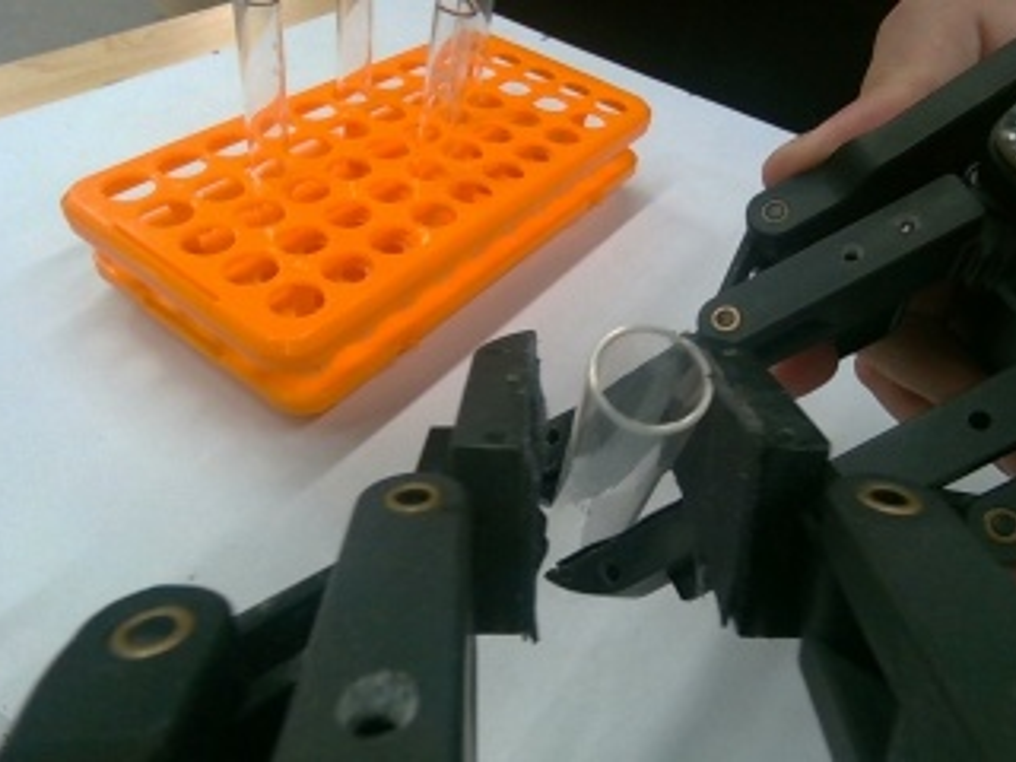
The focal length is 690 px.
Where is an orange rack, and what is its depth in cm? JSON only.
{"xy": [300, 255], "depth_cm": 25.2}
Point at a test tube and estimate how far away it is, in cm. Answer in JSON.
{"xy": [268, 112], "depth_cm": 25.4}
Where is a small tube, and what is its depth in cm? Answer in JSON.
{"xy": [350, 80], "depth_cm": 31.8}
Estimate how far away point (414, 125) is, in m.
0.310
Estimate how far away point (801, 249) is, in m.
0.124
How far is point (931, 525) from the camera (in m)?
0.066
